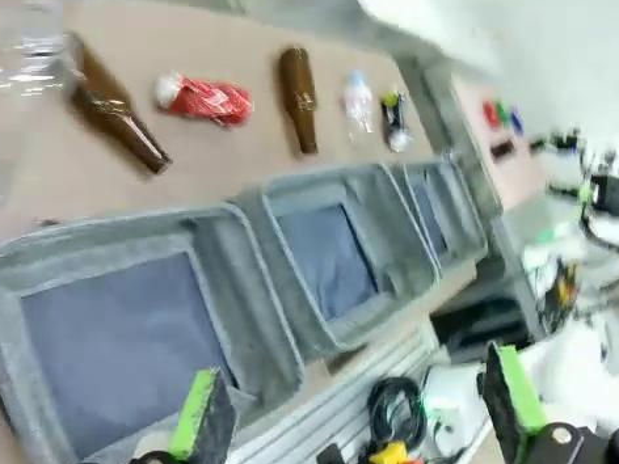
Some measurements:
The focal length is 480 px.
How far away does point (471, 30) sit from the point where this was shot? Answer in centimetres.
233.1cm.

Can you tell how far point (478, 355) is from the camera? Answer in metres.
2.256m.

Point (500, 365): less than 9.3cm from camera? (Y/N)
N.

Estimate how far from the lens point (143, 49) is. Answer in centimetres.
58.1cm.

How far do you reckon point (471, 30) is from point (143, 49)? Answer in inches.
88.0in.

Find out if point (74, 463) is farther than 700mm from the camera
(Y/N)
N.

